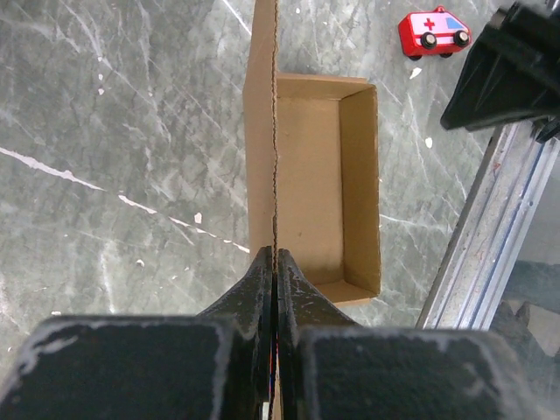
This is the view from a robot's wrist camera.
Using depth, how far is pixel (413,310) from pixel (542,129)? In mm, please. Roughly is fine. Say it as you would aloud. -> Two hundred fifty-nine millimetres
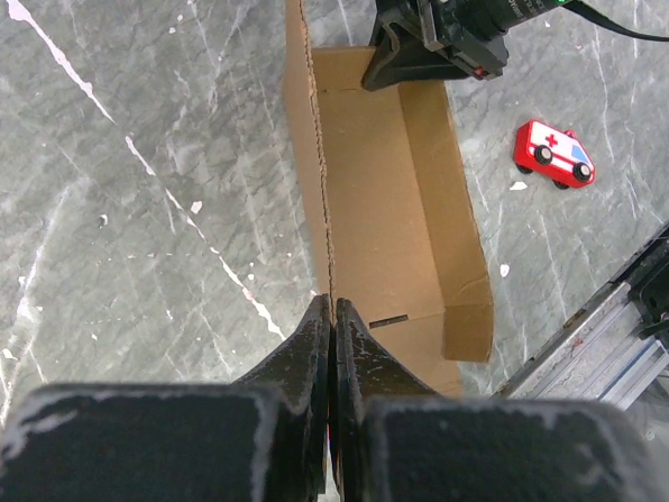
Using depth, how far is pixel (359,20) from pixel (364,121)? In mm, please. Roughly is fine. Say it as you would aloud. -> Eighty millimetres
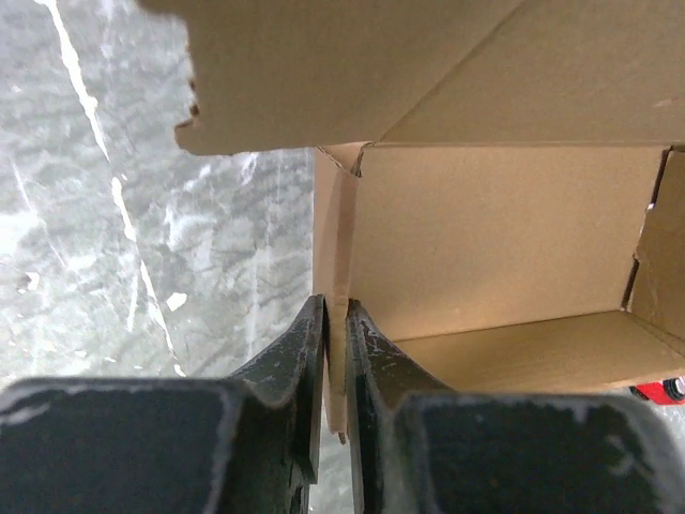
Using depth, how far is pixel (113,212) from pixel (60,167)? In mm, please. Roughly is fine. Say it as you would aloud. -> Thirty millimetres
